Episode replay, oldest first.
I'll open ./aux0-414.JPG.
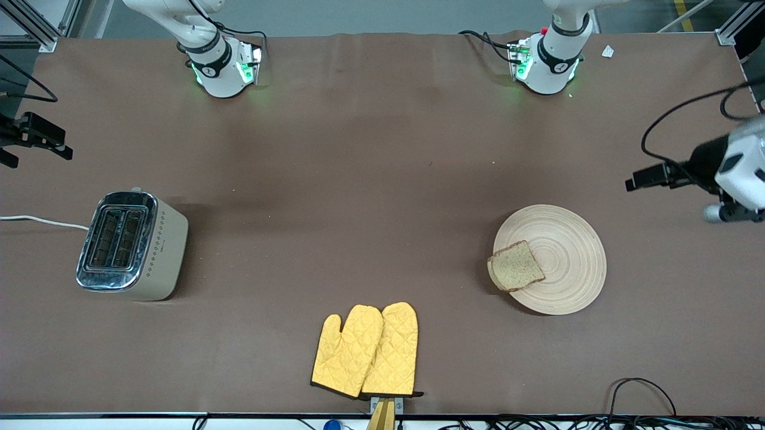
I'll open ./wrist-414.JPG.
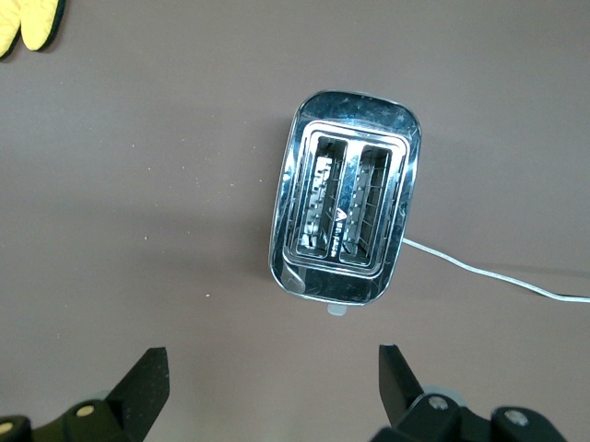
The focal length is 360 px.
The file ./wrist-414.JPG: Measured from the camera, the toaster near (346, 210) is 41.6 cm away.
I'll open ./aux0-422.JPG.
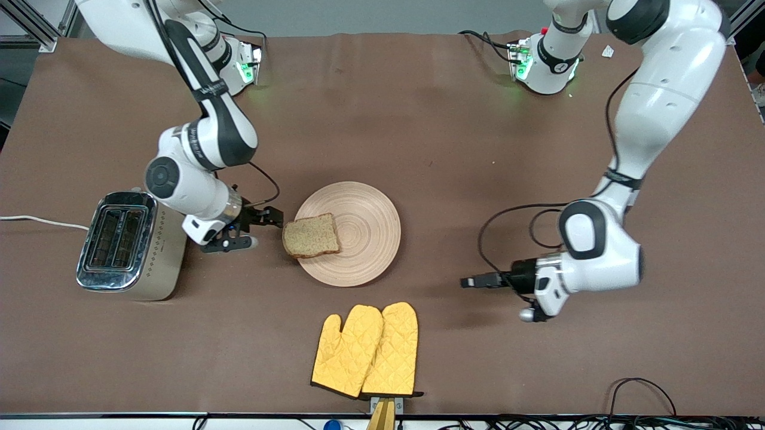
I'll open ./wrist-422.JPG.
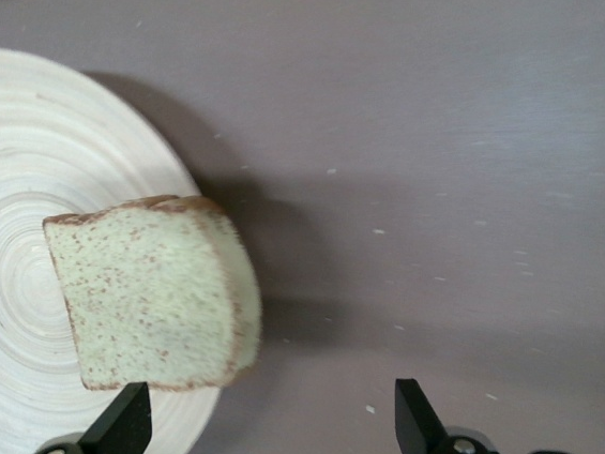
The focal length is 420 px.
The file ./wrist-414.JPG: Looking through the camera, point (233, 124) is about 58.1 cm away.
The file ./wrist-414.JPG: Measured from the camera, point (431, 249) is 59.7 cm away.
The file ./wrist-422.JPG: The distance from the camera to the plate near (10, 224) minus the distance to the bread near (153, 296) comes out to 6.6 cm.
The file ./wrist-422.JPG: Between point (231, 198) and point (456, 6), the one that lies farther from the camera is point (231, 198).
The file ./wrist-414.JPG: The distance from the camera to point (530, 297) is 60.2 cm.
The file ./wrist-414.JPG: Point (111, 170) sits 59.5 cm from the camera.
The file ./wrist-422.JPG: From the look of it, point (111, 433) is 11.7 cm from the camera.
